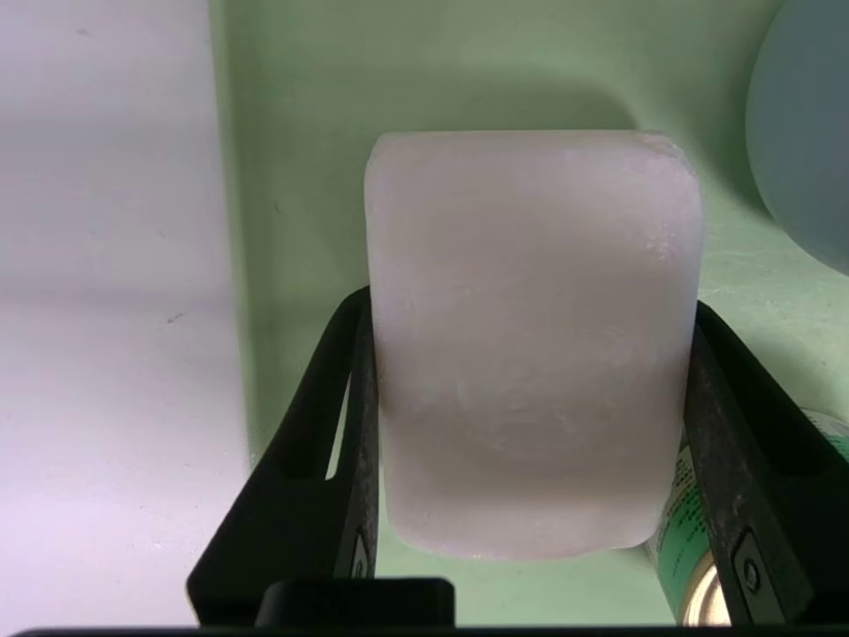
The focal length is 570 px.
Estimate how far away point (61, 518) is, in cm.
14.8
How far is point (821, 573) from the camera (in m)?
0.070
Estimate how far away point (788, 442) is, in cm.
8.9
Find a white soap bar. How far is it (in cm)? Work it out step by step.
Pixel: (532, 345)
Endpoints: (533, 131), (538, 558)
Size in pixels = √((538 − 533)² + (558 − 131)²) = 427 px
Actual size ≈ 8.6 cm
Depth = focal length × actual size ÷ size in pixels = 570 × 8.6 ÷ 427 = 11.5 cm
